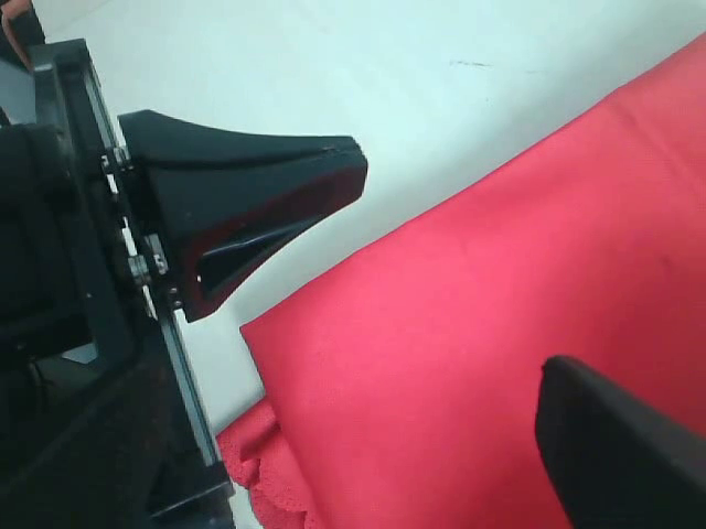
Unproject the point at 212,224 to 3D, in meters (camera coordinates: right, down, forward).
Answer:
(-0.036, -0.005, 0.141)

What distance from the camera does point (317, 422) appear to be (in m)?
0.290

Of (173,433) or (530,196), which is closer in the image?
(173,433)

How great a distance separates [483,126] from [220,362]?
8.57 inches

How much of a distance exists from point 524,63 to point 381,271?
0.557ft

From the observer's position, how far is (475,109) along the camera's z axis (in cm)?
35.1

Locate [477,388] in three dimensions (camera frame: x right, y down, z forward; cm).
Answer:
(6.6, 7.6, 28.4)

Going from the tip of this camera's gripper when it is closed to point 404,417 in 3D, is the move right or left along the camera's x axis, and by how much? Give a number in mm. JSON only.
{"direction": "right", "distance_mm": 26}

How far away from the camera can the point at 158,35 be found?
0.426 metres

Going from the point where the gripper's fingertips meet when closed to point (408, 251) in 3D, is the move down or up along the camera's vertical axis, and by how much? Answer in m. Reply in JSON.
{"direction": "up", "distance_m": 0.029}

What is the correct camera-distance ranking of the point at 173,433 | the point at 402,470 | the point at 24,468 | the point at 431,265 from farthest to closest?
1. the point at 431,265
2. the point at 402,470
3. the point at 173,433
4. the point at 24,468

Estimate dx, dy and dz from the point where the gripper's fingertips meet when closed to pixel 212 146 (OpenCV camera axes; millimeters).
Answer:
(-40, -60, 30)

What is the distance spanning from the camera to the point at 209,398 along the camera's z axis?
1.027 ft

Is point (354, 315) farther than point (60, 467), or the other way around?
point (354, 315)

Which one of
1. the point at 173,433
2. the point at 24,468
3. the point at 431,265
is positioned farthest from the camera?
the point at 431,265

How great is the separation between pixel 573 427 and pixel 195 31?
0.412 meters

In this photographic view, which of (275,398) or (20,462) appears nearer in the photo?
(20,462)

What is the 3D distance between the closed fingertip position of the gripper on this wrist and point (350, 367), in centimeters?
18.2

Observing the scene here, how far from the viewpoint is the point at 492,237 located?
1.026 feet

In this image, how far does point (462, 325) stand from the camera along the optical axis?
0.298 meters

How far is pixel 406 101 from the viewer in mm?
363

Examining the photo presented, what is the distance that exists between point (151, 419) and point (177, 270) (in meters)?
0.054

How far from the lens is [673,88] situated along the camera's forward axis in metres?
0.323

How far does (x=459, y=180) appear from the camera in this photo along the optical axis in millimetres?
335

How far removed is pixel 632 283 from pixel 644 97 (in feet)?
0.377

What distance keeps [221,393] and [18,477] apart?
252mm

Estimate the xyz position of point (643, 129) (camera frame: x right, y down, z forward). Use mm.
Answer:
(169, -66, 317)
